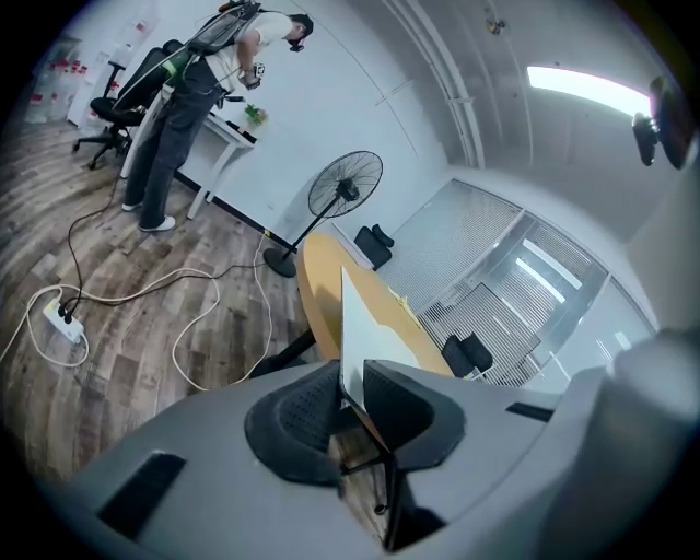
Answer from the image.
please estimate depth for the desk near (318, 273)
11.9 inches
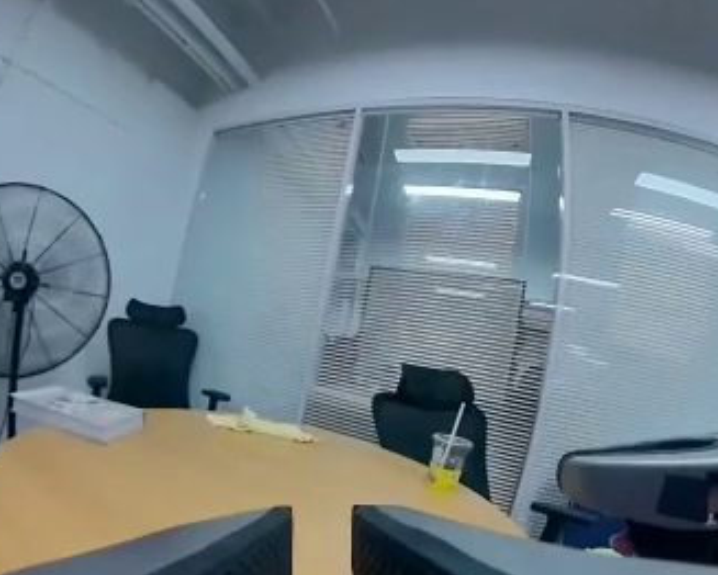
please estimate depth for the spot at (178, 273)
78.9 inches
